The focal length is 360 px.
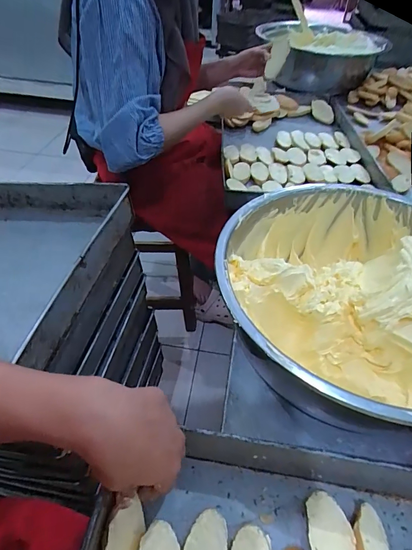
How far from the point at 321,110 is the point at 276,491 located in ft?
3.636

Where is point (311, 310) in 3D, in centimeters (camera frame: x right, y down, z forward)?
(13.2, 4.5, 45.1)

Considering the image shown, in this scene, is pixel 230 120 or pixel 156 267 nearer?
pixel 230 120

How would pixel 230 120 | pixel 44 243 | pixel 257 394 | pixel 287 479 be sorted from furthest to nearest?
pixel 230 120
pixel 44 243
pixel 257 394
pixel 287 479

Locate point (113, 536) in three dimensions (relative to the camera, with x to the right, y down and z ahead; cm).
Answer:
(-8.3, 23.4, 32.3)

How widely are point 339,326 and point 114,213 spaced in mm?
361

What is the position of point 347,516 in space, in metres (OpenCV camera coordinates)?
(0.146, 0.249, 0.373)

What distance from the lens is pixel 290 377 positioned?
0.458 meters

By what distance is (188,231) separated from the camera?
916mm

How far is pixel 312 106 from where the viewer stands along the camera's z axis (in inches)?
45.73

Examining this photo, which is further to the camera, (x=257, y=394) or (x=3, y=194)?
(x=3, y=194)

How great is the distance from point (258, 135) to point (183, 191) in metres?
0.343

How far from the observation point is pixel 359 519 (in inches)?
13.73

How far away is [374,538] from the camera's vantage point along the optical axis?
0.347m

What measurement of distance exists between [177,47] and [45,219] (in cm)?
43.1

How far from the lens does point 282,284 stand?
0.462 m

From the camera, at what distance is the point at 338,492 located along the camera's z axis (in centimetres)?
38.6

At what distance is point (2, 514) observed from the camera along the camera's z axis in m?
0.413

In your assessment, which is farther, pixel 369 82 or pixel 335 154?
pixel 369 82

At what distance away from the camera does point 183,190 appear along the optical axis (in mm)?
898

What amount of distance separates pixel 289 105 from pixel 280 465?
3.749 feet

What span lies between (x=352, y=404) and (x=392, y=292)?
0.178 meters

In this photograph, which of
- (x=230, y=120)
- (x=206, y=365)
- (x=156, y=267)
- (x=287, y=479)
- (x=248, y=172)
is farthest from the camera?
(x=156, y=267)
